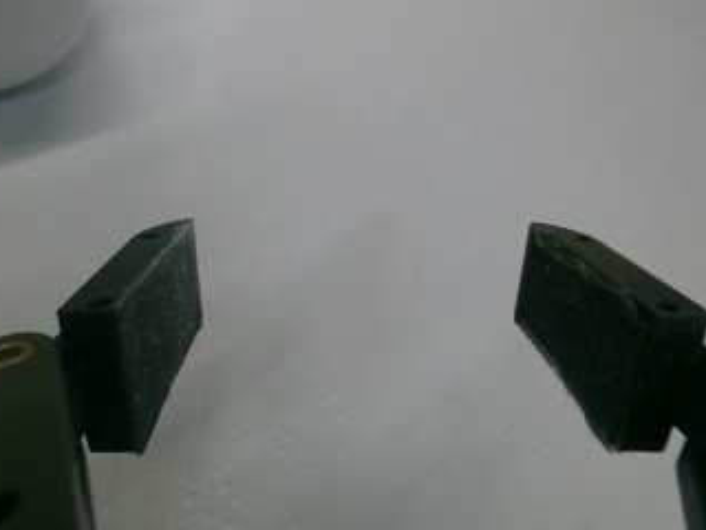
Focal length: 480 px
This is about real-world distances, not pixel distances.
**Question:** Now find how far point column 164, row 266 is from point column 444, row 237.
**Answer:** approximately 5 inches

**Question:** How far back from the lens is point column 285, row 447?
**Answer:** approximately 5 inches

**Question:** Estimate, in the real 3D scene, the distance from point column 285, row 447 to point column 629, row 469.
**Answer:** approximately 4 inches

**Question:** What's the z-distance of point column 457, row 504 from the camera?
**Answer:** approximately 5 inches

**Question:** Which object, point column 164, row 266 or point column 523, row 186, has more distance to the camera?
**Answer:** point column 523, row 186

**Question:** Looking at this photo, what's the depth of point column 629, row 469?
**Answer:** approximately 6 inches

